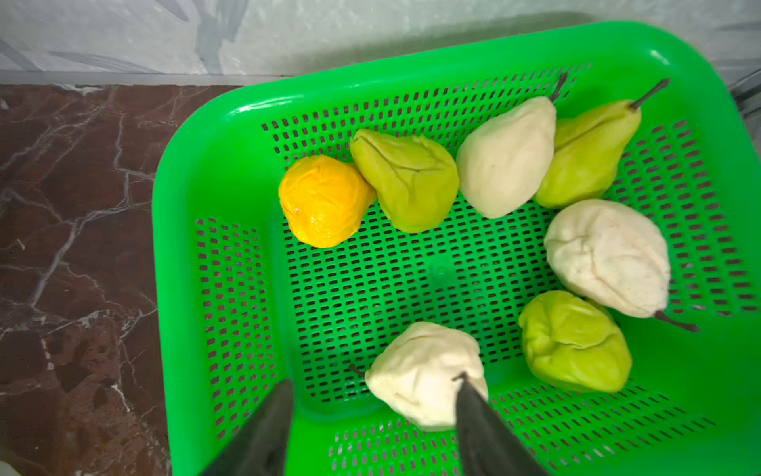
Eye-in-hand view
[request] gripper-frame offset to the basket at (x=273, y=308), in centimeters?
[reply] left: 8.7 centimeters, down: 6.5 centimeters and forward: 12.0 centimeters
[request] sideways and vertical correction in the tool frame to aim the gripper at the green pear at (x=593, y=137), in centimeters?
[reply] right: 16.1 centimeters and up: 6.3 centimeters
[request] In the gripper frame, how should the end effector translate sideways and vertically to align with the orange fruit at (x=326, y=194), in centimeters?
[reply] left: 3.4 centimeters and up: 3.0 centimeters
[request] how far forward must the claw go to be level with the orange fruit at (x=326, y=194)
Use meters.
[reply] ~0.122 meters
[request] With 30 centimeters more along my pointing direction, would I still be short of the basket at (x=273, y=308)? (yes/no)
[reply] no
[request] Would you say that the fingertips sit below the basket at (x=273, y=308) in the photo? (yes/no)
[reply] yes
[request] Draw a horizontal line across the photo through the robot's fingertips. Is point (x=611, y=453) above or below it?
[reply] below
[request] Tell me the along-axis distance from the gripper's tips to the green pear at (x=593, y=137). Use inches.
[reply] ~5.7 inches
